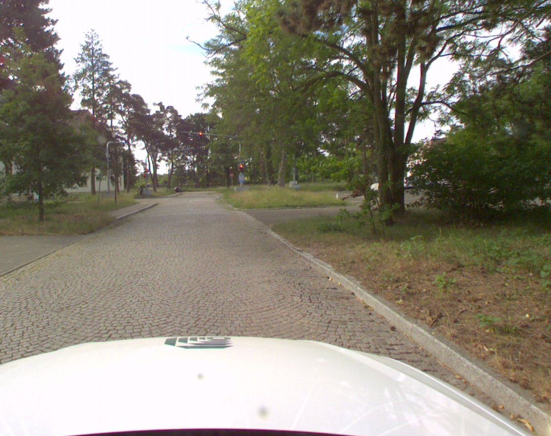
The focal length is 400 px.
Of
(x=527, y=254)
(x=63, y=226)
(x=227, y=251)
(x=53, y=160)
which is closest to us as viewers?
(x=527, y=254)

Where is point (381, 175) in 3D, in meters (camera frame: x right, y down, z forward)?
(2.73, -1.18, 11.87)

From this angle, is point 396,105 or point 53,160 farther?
point 53,160

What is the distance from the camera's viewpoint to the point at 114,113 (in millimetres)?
52939

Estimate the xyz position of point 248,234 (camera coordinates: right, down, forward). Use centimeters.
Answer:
(-93, 49, 1256)

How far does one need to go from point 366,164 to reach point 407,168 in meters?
3.23

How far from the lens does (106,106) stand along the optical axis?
5162 cm

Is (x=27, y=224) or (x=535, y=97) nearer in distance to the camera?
(x=535, y=97)

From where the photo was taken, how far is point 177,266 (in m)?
7.40

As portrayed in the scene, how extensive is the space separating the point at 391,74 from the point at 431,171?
5.97m

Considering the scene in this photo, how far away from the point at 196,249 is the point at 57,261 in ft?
10.4

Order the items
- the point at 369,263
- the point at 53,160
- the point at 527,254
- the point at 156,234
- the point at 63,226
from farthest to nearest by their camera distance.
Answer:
1. the point at 53,160
2. the point at 63,226
3. the point at 156,234
4. the point at 369,263
5. the point at 527,254

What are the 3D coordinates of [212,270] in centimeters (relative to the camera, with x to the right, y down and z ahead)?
(-116, 91, 716)

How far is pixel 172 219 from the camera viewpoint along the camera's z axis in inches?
681

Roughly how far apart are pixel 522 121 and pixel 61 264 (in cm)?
1122

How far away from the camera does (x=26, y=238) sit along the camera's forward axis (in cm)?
1223

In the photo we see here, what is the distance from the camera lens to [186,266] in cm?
758

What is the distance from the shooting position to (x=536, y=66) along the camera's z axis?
9472 mm

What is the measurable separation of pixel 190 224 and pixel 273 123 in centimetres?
486

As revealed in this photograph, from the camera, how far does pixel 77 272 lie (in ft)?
22.8

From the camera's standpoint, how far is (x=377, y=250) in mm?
7031

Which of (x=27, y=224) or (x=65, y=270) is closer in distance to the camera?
(x=65, y=270)

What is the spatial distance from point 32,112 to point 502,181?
16.0 metres
